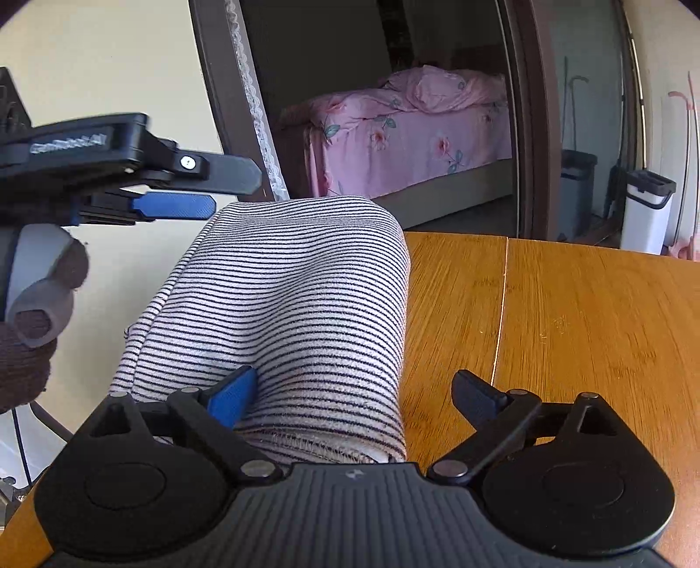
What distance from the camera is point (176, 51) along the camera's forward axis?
27.0 cm

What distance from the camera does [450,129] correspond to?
47.26 inches

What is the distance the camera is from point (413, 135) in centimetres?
115.2

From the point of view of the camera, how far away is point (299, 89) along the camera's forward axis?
8.029 feet

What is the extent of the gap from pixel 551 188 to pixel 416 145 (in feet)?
1.95

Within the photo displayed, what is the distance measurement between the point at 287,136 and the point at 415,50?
2.62 m

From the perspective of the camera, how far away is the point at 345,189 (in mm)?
1148

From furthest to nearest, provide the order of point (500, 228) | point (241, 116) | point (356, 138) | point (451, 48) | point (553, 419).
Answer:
1. point (451, 48)
2. point (500, 228)
3. point (356, 138)
4. point (241, 116)
5. point (553, 419)

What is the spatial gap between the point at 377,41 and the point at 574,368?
140.00 inches

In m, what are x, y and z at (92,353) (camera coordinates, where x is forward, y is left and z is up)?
(0.370, 0.402, -0.086)

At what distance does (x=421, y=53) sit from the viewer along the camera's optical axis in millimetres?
2651

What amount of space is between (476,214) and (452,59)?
7.110 feet

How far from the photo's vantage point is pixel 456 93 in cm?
108.7

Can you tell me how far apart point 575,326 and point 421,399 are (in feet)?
0.42

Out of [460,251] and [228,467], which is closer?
[228,467]

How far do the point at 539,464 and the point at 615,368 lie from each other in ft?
0.57

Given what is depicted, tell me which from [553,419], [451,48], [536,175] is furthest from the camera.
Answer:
[451,48]

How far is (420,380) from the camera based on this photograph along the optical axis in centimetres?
19.9

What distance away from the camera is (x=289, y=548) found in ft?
0.12

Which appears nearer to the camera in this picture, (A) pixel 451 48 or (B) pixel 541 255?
(B) pixel 541 255

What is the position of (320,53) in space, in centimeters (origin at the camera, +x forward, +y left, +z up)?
(237.5, 32.6, 226.2)

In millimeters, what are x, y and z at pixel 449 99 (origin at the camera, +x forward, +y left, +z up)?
(1091, -375, 796)

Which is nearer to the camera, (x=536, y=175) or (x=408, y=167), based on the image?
(x=536, y=175)
